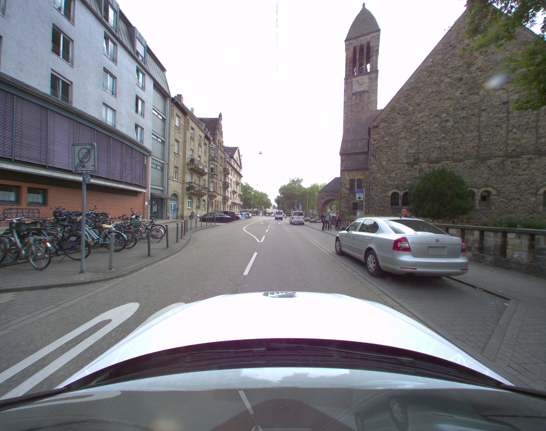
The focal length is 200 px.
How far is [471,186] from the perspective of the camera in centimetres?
1638

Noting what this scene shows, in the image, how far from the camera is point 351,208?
2436cm

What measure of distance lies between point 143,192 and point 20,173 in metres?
10.3

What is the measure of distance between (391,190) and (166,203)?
25.8 metres

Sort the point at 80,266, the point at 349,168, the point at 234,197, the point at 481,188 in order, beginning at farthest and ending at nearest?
the point at 234,197
the point at 349,168
the point at 481,188
the point at 80,266

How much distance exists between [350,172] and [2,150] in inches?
1040

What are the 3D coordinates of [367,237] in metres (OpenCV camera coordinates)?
(2.35, 0.60, 5.32)

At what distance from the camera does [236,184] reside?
71511mm

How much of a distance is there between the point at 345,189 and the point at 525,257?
65.9 ft

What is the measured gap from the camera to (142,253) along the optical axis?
6905 millimetres

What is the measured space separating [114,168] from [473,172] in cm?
3009

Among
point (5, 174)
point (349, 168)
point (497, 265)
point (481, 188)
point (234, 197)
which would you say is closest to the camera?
point (497, 265)

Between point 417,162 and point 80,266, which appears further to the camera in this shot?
point 417,162

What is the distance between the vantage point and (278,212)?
171 ft

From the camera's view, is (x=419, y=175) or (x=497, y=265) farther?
(x=419, y=175)

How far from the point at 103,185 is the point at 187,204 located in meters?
15.5

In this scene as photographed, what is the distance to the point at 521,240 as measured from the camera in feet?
16.9

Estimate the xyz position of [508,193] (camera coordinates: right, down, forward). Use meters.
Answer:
(19.36, -1.70, 17.07)

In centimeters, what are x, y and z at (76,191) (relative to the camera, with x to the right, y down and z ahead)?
(-1381, -153, 1407)

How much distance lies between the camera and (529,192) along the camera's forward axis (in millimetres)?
16542

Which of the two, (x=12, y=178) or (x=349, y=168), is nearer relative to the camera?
(x=12, y=178)

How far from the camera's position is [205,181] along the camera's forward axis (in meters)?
39.7

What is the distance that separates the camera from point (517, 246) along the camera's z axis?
525cm
